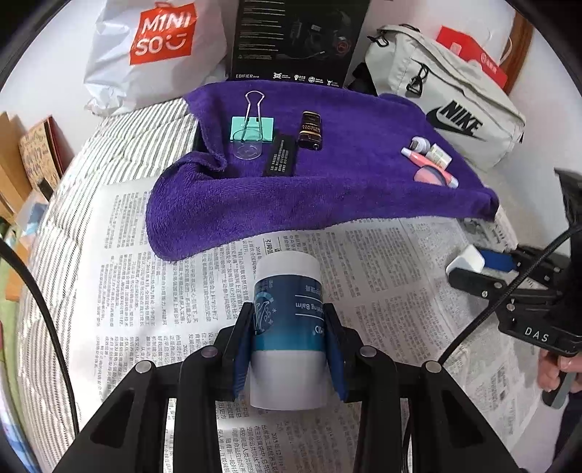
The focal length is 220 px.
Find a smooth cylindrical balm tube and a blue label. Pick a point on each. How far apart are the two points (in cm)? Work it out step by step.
Smooth cylindrical balm tube: pixel (290, 375), depth ~ 8.3 cm
Blue label: pixel (287, 301), depth ~ 9.7 cm
Gap across the image ~ 2.9 cm
Depth gap = 9.7 - 8.3 = 1.4 cm
Distance = sqrt(gap across the image**2 + depth gap**2) = sqrt(2.9**2 + 1.4**2) = 3.2 cm
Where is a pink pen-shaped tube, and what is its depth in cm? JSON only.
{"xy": [419, 160], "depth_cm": 22.5}
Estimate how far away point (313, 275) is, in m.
0.108
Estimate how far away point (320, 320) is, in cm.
9.8
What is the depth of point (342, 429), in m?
0.092
